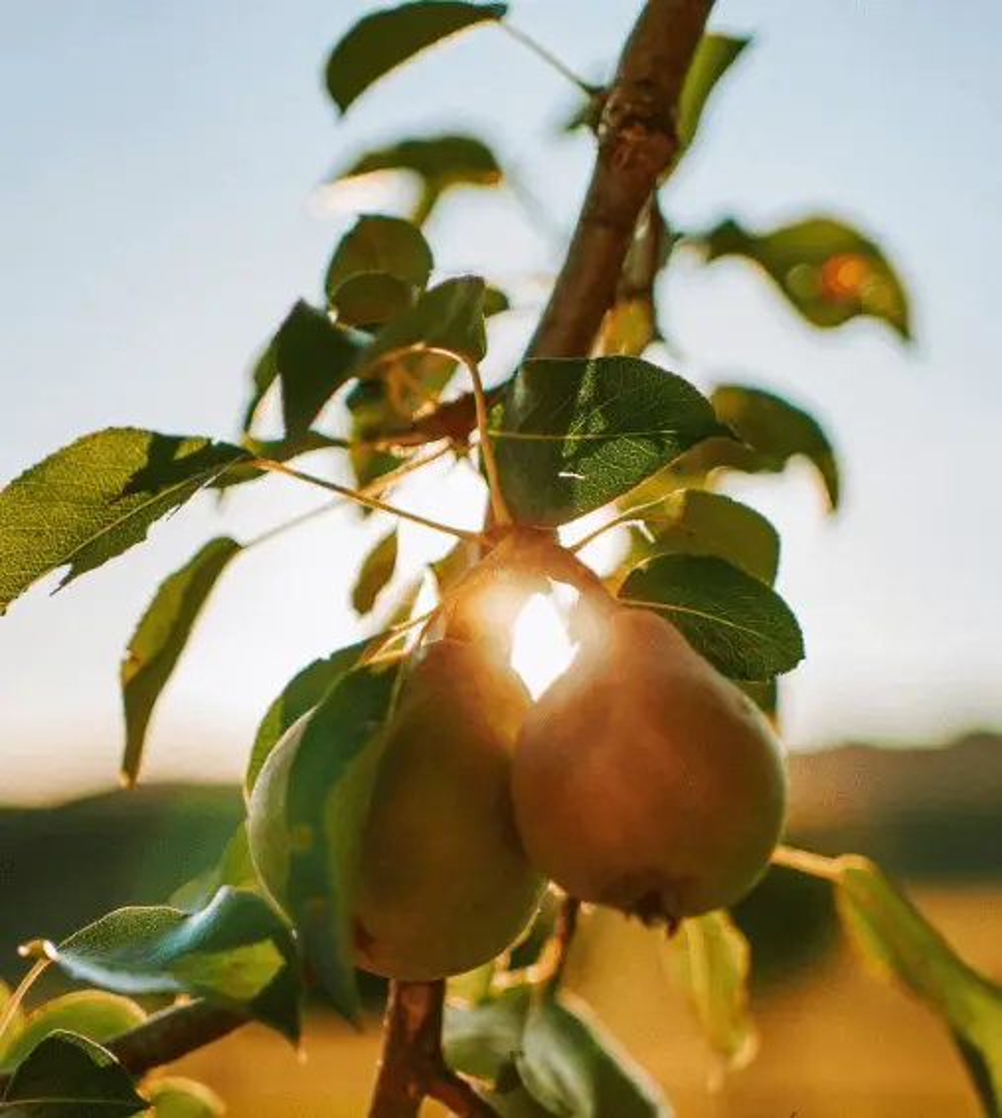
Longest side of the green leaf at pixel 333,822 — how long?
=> 6.6 centimeters
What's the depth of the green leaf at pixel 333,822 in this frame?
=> 37.2 centimeters
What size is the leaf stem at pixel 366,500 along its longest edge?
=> 6.2 centimeters
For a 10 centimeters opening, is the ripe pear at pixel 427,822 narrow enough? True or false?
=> true
